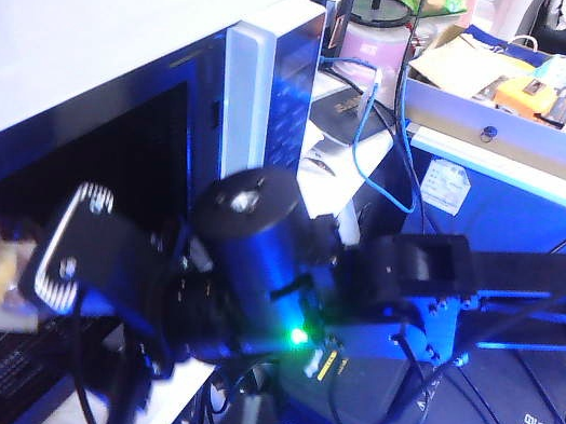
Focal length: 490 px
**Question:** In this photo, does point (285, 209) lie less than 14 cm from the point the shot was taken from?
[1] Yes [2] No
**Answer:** [2]

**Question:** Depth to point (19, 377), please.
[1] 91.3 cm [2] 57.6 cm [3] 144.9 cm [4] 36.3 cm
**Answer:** [4]

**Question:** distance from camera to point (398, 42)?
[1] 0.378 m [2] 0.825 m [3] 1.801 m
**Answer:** [2]

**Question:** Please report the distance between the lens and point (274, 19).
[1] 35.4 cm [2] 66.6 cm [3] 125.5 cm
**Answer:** [1]

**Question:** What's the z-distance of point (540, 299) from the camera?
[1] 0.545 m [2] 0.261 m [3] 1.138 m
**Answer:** [2]

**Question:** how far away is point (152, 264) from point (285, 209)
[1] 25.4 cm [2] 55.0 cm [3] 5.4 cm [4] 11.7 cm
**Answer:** [4]

